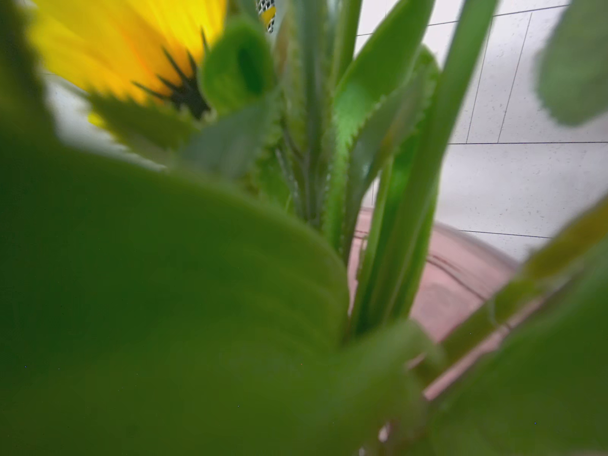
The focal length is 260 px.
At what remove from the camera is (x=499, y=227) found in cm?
38.3

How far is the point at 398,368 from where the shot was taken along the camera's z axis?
0.068m

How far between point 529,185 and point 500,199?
0.119 feet

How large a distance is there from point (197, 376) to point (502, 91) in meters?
0.437

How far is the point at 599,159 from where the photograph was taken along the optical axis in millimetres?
309

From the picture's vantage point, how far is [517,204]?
1.195 ft

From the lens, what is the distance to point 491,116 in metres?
0.342

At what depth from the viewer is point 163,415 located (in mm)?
62

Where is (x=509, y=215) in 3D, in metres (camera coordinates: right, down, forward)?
(0.307, -0.017, 0.372)

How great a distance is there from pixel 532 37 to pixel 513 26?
26 millimetres

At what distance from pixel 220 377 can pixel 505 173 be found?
0.441 metres

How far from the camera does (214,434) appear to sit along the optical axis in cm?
6.2

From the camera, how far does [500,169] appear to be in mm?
360

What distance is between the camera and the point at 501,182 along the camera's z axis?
0.365 meters

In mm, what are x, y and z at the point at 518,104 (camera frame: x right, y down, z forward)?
(278, -150, 325)

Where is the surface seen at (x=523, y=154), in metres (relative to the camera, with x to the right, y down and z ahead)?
(0.300, -0.094, 0.342)
